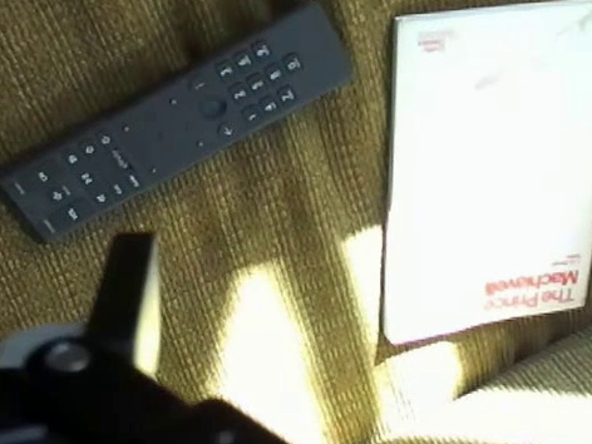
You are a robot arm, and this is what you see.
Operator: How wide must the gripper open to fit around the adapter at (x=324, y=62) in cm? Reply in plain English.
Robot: There isn't an adapter in this view.
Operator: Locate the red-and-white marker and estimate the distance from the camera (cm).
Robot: I don't see the red-and-white marker anywhere in the frame.
